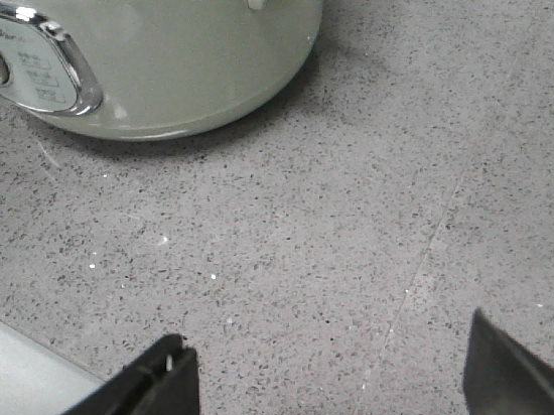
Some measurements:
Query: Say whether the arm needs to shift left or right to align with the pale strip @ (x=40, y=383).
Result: Should be left.
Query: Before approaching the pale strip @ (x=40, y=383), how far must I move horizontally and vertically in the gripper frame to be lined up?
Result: It's 15.2 centimeters to the left and 9.9 centimeters down in the gripper's frame.
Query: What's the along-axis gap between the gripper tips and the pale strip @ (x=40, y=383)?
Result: Approx. 12.2 centimeters.
